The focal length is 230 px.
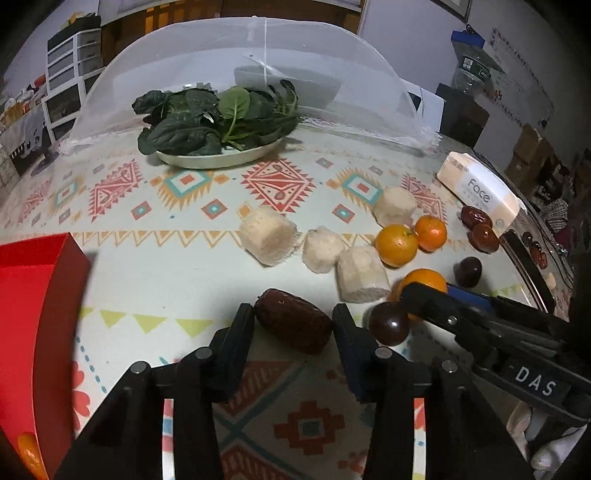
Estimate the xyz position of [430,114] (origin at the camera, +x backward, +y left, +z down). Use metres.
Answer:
(-0.715, -0.589, -0.585)

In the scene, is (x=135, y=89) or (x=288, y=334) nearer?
(x=288, y=334)

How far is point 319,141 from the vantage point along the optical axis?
0.296 m

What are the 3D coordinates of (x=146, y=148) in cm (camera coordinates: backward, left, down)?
(-19.2, 16.1, -11.1)

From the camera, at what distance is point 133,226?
0.156 m

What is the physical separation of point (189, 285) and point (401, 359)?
0.126 m

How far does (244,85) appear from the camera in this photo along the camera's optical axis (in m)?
0.273

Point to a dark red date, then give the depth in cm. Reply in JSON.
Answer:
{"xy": [294, 326], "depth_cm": 10.8}

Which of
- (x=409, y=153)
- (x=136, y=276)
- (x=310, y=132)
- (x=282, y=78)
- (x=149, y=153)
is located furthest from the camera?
(x=409, y=153)

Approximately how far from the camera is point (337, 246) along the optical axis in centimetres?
15.2

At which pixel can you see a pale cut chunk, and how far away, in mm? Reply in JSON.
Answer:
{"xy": [362, 273], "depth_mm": 129}

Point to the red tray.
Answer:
[33,317]

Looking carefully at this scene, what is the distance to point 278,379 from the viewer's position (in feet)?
0.359

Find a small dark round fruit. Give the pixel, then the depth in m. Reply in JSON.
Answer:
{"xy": [389, 324], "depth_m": 0.117}

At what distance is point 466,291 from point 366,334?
0.097 metres

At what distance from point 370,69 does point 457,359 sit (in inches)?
16.82

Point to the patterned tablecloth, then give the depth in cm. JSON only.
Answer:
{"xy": [177, 259], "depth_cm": 14.6}

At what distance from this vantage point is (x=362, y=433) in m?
0.092

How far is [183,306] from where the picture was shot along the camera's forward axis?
126 millimetres

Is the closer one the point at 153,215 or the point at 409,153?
the point at 153,215

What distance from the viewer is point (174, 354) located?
0.349 ft

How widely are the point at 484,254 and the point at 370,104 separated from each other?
0.946ft
